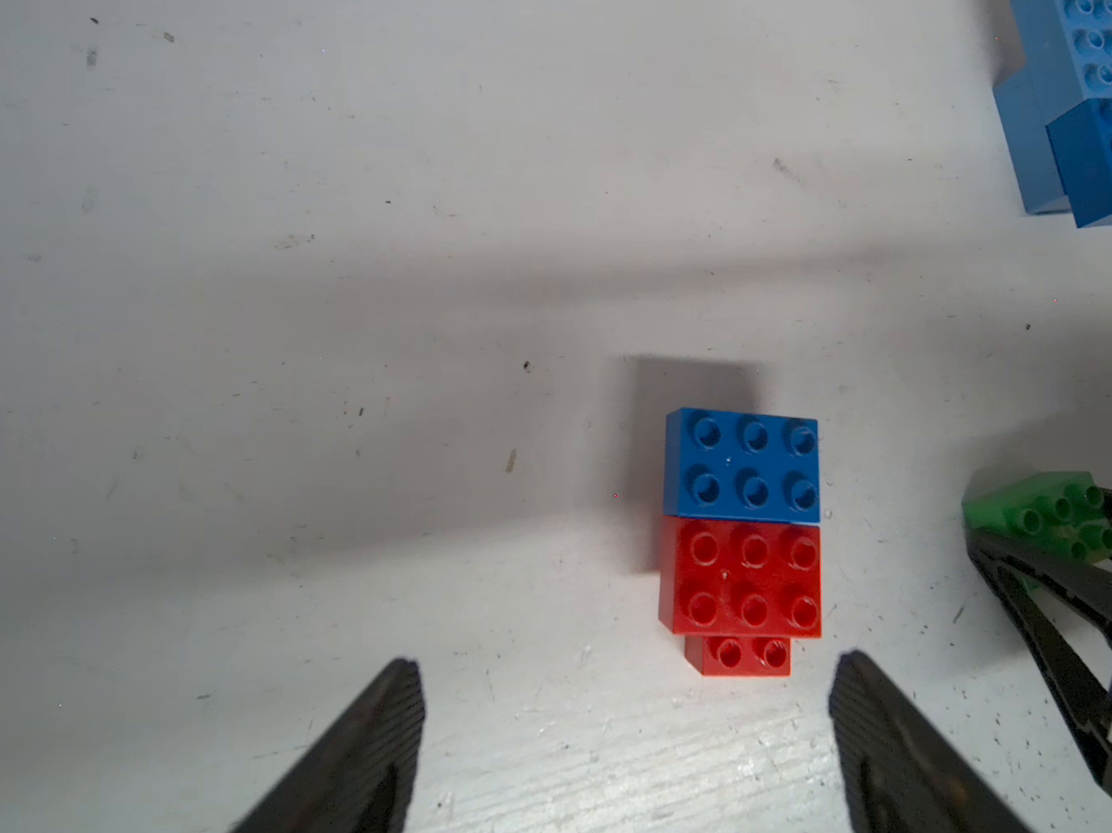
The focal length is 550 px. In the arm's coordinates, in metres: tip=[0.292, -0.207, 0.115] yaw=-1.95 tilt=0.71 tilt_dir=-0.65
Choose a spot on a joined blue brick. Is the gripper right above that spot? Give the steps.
Joined blue brick: at (742, 467)
Going straight down, the gripper lands at: (555, 585)
Error right in the image ≈ 0.054 m
Error up in the image ≈ 0.037 m
Image right, in the arm's axes = (cos(yaw), sin(yaw)) = (cos(-1.95), sin(-1.95)) = (-0.370, -0.929)
Image up, in the arm's axes = (-sin(yaw), cos(yaw)) = (0.929, -0.370)
Move = error right · image right + error up · image up = 0.054 · (-0.370, -0.929) + 0.037 · (0.929, -0.370) = (0.014, -0.064) m
New position = tip + move = (0.292, -0.207) + (0.014, -0.064) = (0.306, -0.271) m
Length of the move = √(0.014² + (-0.064)²) = 0.066 m
Lined up (within 0.02 m)? 0.066 ≥ 0.02, so no
